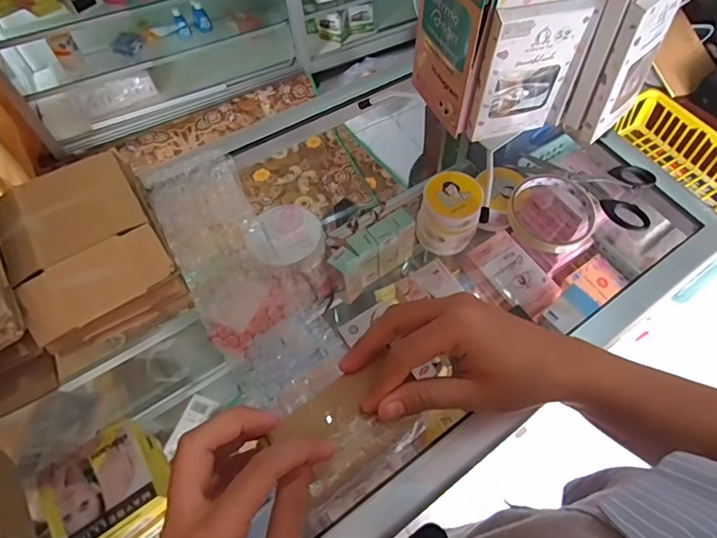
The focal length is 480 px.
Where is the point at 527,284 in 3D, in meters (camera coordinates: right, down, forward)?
(0.226, 0.018, 0.614)

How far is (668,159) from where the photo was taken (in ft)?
2.562

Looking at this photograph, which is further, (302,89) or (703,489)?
(302,89)

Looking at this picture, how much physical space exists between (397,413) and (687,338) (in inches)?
76.14

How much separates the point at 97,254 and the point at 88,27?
4.992 ft

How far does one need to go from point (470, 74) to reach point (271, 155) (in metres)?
1.544

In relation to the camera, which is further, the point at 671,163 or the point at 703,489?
the point at 671,163

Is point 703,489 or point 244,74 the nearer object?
point 703,489

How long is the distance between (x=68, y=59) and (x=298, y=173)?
2.571 ft

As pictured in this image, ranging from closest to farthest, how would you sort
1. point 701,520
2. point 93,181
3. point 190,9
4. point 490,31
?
point 701,520
point 490,31
point 93,181
point 190,9

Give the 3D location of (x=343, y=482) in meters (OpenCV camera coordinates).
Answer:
(-0.006, 0.128, 0.310)

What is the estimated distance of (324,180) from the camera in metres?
1.762

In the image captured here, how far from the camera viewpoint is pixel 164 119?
1792mm

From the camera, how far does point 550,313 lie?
52.0 cm

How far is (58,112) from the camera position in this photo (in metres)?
1.725

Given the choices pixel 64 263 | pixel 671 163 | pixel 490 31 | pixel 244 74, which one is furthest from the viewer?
pixel 244 74

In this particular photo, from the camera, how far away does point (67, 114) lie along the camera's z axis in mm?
1716

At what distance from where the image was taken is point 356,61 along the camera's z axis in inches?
72.23

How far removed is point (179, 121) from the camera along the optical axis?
1781mm

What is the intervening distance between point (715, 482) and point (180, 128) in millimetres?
1859

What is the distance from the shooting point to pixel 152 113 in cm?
178.8

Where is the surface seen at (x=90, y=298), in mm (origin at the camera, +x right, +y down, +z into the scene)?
(-192, 18, 380)

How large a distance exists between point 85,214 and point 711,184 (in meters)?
0.880
